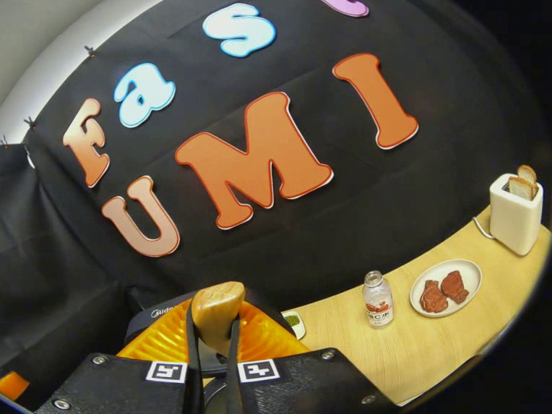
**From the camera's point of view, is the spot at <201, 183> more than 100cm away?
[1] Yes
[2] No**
[2] No

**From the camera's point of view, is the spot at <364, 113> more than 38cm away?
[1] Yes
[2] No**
[1] Yes

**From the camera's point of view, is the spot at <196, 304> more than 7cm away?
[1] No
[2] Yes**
[2] Yes

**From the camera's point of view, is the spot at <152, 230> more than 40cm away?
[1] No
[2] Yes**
[2] Yes

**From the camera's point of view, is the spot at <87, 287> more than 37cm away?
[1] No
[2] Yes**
[2] Yes

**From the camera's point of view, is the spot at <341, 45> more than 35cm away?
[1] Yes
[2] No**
[1] Yes

